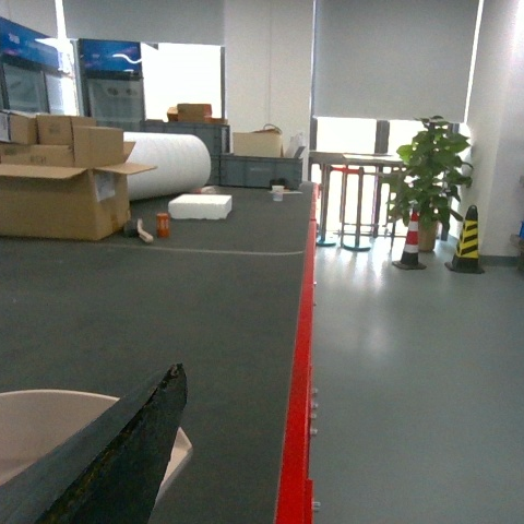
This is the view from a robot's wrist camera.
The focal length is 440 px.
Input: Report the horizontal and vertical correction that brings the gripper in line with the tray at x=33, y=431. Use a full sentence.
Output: To aim the arm at the tray at x=33, y=431, jog it 23.2 centimetres to the left and 21.1 centimetres down.
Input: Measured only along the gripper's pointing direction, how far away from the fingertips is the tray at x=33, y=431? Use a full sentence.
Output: The fingertips would come level with the tray at x=33, y=431 after a forward move of 15.3 centimetres.
